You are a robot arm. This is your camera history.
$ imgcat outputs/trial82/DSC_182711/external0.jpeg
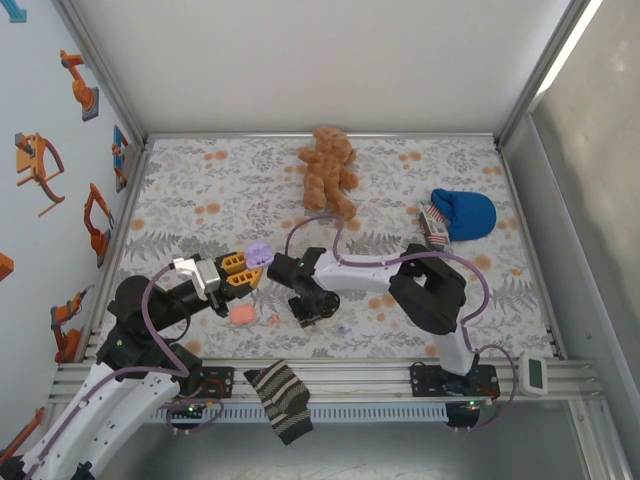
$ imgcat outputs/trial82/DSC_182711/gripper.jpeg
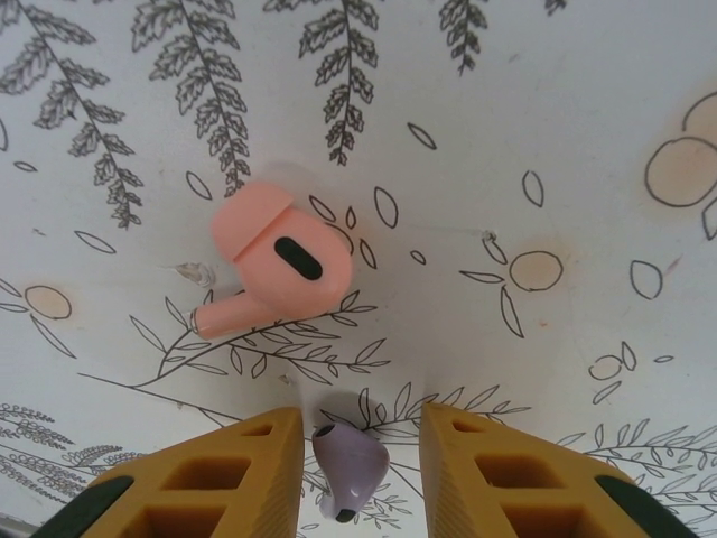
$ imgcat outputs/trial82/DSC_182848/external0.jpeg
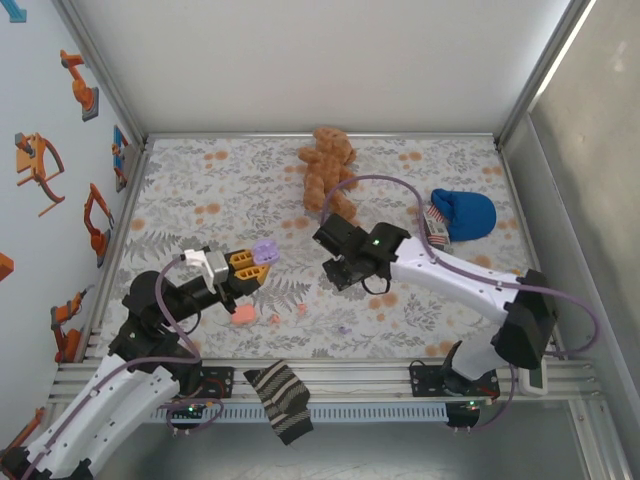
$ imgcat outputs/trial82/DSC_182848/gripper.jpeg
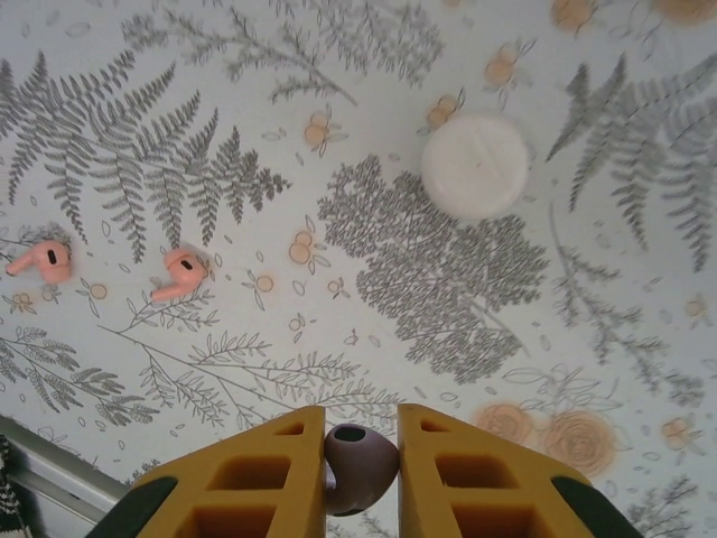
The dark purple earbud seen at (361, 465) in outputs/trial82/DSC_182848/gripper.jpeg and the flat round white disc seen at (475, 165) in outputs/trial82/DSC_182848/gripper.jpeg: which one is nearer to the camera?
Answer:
The dark purple earbud
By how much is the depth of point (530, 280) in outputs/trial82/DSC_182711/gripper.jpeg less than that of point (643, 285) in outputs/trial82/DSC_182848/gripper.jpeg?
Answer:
15.1 cm
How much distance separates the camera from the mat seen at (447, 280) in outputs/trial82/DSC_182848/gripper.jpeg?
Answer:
Roughly 22.7 cm
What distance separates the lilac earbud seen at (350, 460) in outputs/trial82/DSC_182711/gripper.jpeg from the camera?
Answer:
Roughly 8.4 cm
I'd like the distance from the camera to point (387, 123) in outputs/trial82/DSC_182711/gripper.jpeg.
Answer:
Roughly 6.2 cm
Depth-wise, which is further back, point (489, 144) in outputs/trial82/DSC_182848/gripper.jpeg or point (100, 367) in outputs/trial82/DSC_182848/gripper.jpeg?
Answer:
Point (100, 367) in outputs/trial82/DSC_182848/gripper.jpeg
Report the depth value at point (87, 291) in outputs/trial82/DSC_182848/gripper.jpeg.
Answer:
Roughly 23.2 cm
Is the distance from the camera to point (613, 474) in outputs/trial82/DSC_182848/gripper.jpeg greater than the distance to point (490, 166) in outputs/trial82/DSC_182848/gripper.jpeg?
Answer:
Yes
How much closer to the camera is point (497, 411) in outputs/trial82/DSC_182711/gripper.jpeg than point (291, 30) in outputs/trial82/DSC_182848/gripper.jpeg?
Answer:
12.7 cm
